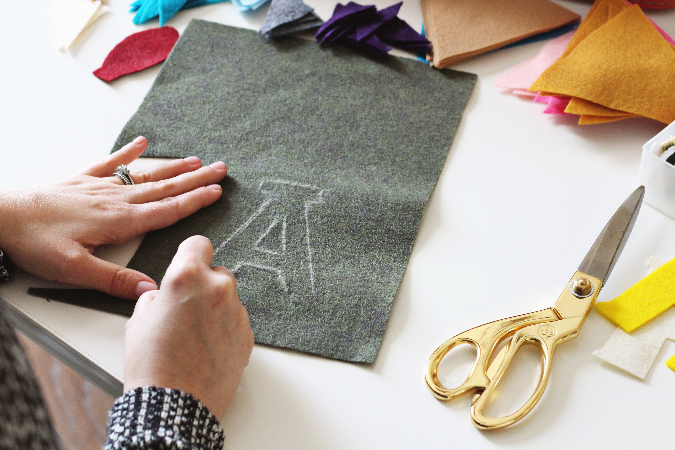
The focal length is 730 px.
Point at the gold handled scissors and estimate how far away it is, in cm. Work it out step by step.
Location: (536, 326)
Edges: (451, 399), (643, 186)
Apparent size = √((643 − 451)² + (399 − 186)²) = 287 px
Actual size ≈ 19.0 cm
Depth = focal length × actual size / apparent size = 730 × 19.0 / 287 = 48.3 cm
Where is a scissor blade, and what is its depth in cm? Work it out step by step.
Location: (613, 238)
Edges: (591, 276), (643, 186)
Apparent size = √((643 − 591)² + (276 − 186)²) = 104 px
Actual size ≈ 7.3 cm
Depth = focal length × actual size / apparent size = 730 × 7.3 / 104 = 51.2 cm
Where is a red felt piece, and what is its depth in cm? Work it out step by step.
Location: (138, 52)
Edges: (95, 75), (177, 31)
Apparent size = √((177 − 95)² + (75 − 31)²) = 93 px
Actual size ≈ 8.9 cm
Depth = focal length × actual size / apparent size = 730 × 8.9 / 93 = 69.9 cm
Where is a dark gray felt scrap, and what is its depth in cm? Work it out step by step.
Location: (303, 174)
Edges: (233, 28), (378, 347)
Apparent size = √((378 − 233)² + (347 − 28)²) = 350 px
Actual size ≈ 28.6 cm
Depth = focal length × actual size / apparent size = 730 × 28.6 / 350 = 59.7 cm
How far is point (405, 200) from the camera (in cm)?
56.8
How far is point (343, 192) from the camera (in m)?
0.57
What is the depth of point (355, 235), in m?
0.55
